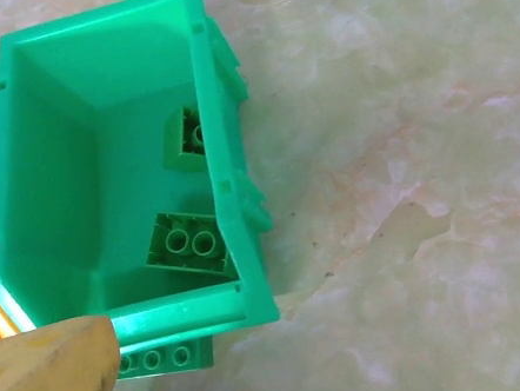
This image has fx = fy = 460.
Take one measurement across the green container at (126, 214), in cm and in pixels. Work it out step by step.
Actual size ≈ 18.3 cm
Opposite edges: (83, 14), (146, 351)
Apparent size = √((146 - 83)² + (351 - 14)²) = 343 px
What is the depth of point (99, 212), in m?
0.291
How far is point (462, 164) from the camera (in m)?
0.269
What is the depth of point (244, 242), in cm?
20.3
